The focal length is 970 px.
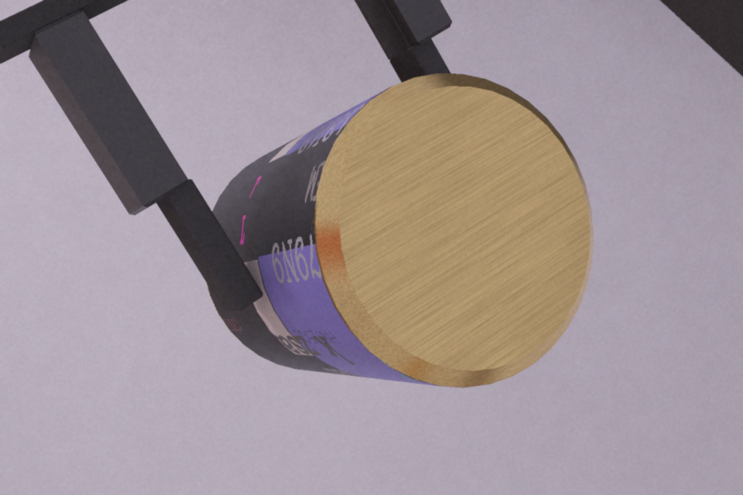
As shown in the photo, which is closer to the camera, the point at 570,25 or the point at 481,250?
the point at 481,250

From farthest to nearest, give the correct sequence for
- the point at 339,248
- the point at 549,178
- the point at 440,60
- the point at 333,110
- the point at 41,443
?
the point at 333,110 > the point at 41,443 > the point at 440,60 > the point at 549,178 > the point at 339,248

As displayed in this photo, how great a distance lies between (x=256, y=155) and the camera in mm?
662

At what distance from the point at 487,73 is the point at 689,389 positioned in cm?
25.4

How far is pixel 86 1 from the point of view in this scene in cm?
23.9

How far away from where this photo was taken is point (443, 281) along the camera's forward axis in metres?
0.22

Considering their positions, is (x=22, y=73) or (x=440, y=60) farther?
(x=22, y=73)

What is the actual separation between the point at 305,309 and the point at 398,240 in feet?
0.10

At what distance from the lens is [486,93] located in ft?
0.75

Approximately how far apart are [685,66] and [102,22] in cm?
41.7

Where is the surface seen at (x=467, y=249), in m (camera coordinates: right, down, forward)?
(0.022, 0.000, 0.223)

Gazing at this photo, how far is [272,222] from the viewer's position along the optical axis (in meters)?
0.24

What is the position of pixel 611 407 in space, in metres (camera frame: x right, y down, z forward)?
(0.149, 0.099, 0.601)

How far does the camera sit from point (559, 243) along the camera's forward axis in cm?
23.3

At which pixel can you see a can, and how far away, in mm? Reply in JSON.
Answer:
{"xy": [413, 237], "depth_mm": 218}

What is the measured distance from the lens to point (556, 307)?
232 mm

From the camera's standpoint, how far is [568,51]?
2.264 feet

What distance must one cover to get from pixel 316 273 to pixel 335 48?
0.50 meters
